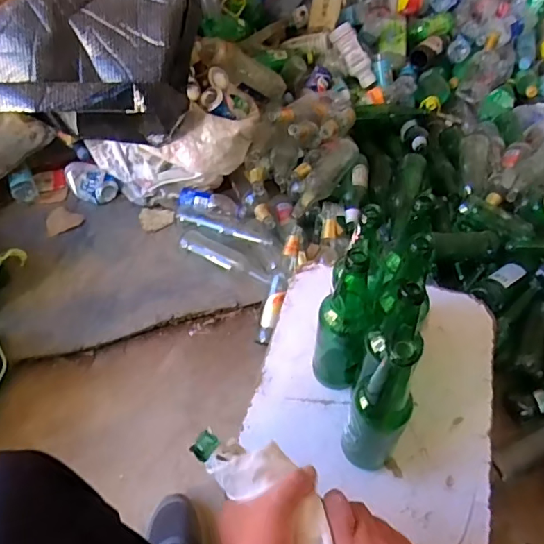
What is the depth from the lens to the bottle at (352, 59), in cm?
143.8
